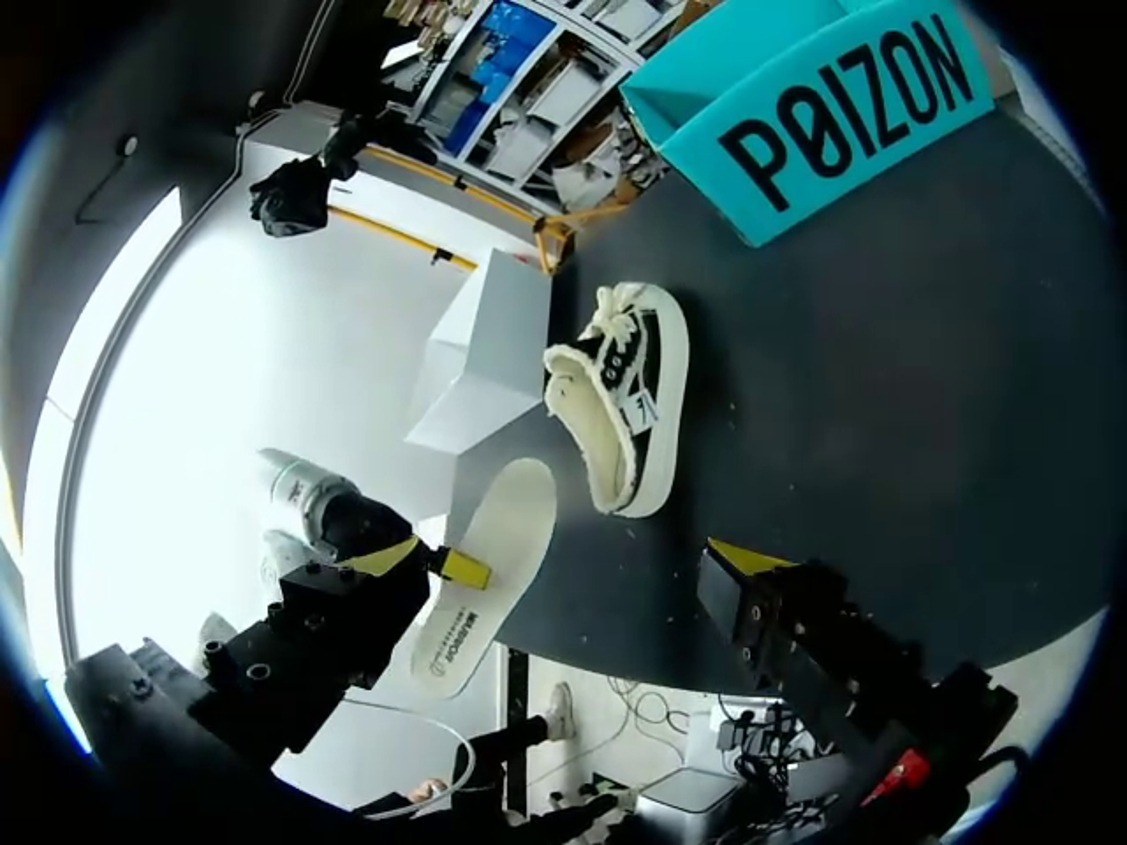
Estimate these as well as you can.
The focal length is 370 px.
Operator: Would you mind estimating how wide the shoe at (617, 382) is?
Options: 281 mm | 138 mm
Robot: 138 mm
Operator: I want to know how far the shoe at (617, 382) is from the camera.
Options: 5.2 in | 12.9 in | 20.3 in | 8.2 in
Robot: 12.9 in
